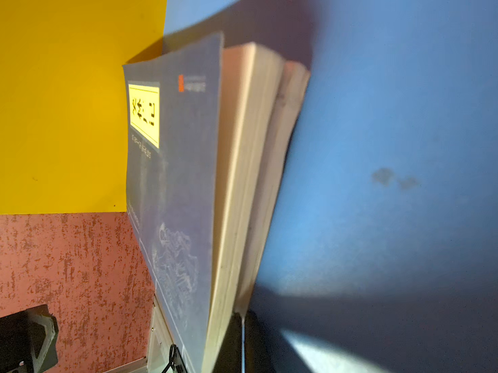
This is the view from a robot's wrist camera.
Q1. How far ahead along the tool axis is the yellow label near (143, 95) from the TCP?
A: 5 cm B: 20 cm C: 2 cm D: 10 cm
A1. D

Q2. sideways + vertical offset from gripper axis to the yellow label near (143, 95)
A: 6 cm left; 8 cm up B: 6 cm right; 8 cm up C: 6 cm left; 8 cm down D: 6 cm right; 8 cm down
A2. A

